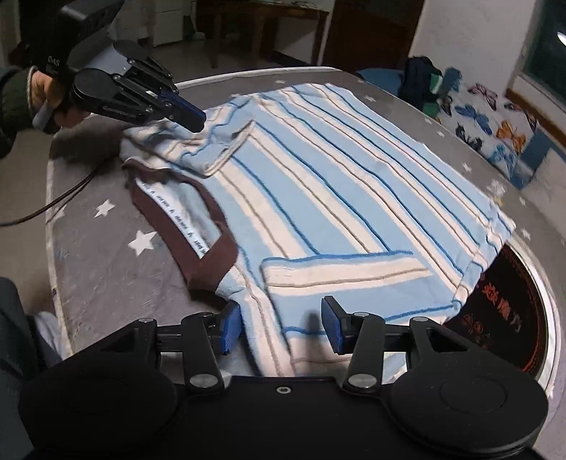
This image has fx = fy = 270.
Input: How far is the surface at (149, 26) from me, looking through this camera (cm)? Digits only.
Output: 275.5
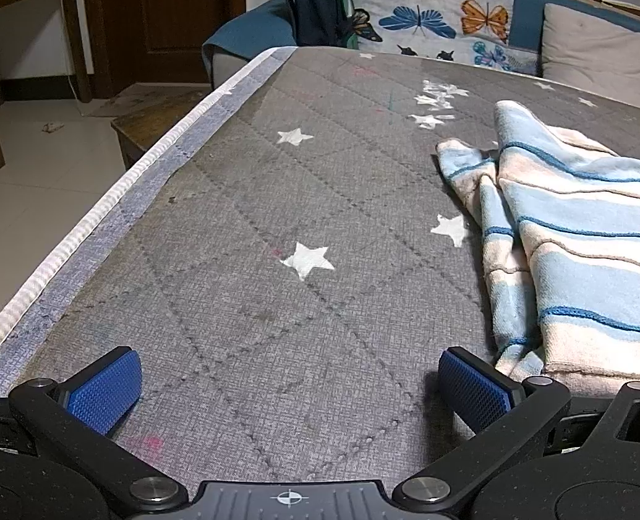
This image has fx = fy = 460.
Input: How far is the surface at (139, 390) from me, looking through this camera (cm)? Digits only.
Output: 13.6
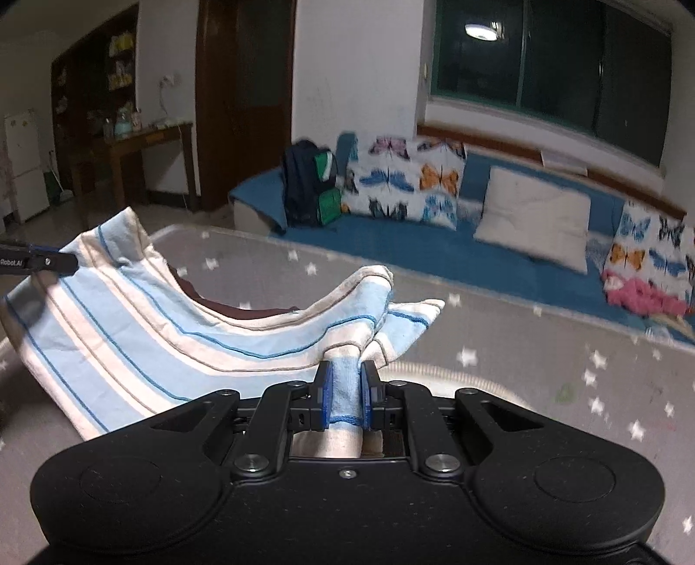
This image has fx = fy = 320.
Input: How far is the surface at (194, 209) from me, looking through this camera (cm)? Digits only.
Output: 233.8
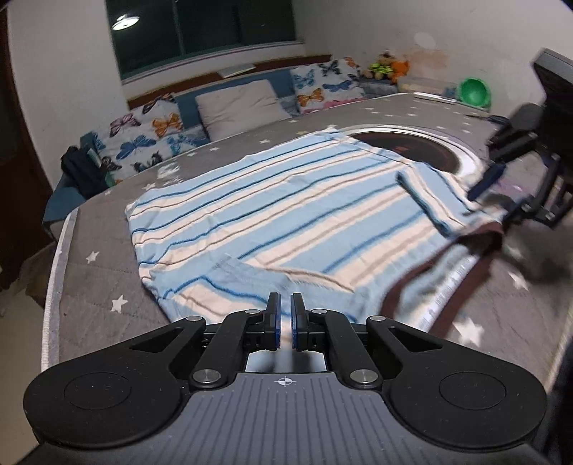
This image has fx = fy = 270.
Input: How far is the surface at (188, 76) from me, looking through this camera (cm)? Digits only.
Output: 202.8
